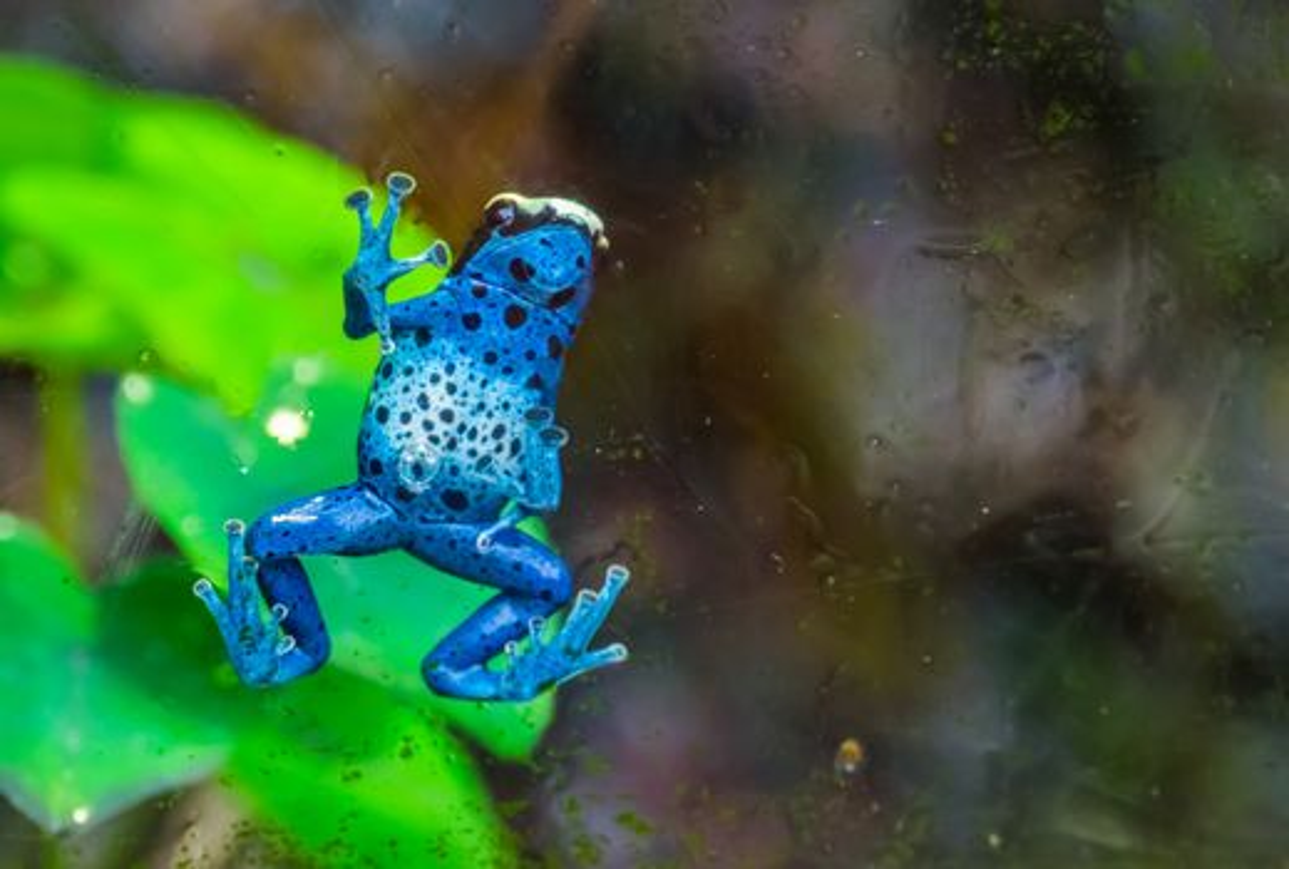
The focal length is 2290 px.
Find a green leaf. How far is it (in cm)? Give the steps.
Position in the image: (291, 468)
Opposite edges: (127, 378), (535, 741)
Size in pixels = sqrt((535 - 127)^2 + (741 - 378)^2) = 546 px
Real size: about 5.3 cm
Distance = focal length * real size / size in pixels = 2290 * 5.3 / 546 = 22.2 cm
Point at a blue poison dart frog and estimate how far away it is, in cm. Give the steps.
Position in the image: (443, 460)
Opposite edges: (428, 684), (522, 197)
Size in pixels = sqrt((522 - 428)^2 + (684 - 197)^2) = 496 px
Real size: about 4.5 cm
Distance = focal length * real size / size in pixels = 2290 * 4.5 / 496 = 20.8 cm
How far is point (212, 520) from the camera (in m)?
0.223
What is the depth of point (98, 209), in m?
0.224
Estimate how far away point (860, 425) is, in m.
0.232
